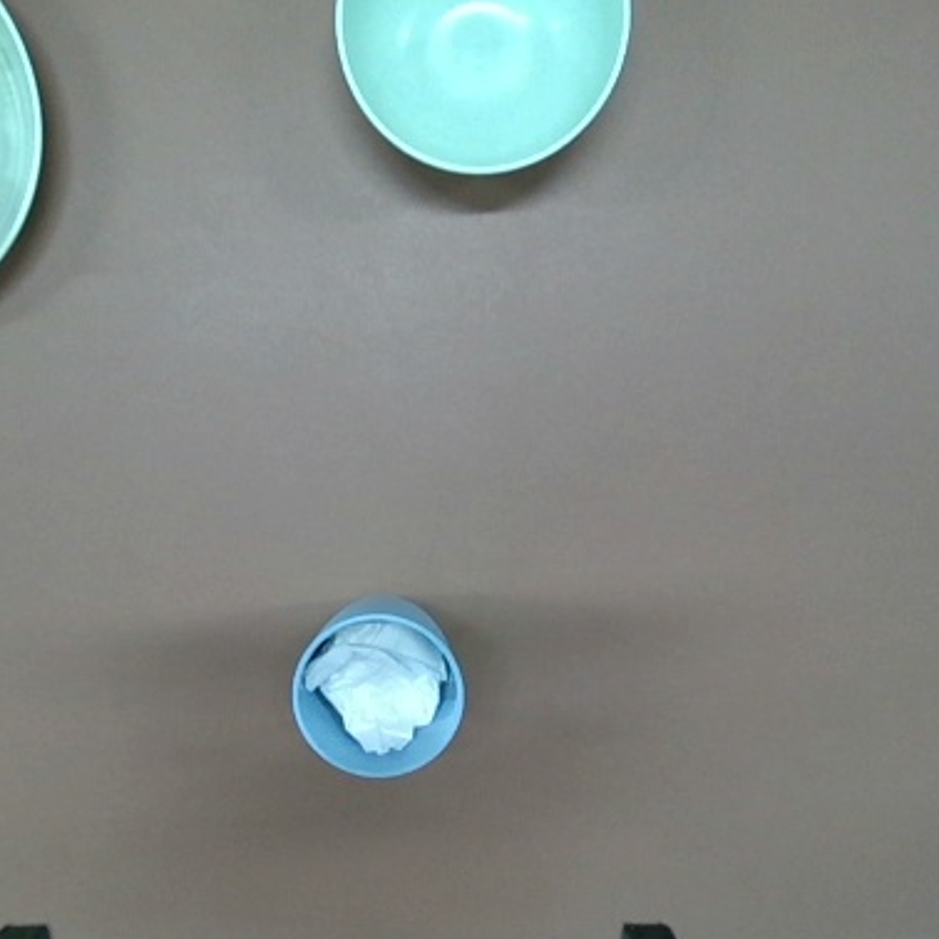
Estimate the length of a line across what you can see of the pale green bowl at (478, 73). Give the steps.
Physical span ≈ 12.7 cm
Edges: (346, 74), (617, 74)
Span in pixels = 617 − 346 = 271 px
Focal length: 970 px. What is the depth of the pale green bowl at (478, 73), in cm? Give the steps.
Depth = focal length × physical span / span in pixels = 970 × 12.7 / 271 = 45.5 cm
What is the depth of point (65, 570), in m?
0.537
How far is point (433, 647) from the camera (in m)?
0.472
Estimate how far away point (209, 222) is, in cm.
50.2
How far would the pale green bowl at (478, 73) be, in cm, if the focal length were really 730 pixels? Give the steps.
Depth = focal length × physical span / span in pixels = 730 × 12.7 / 271 = 34.2 cm
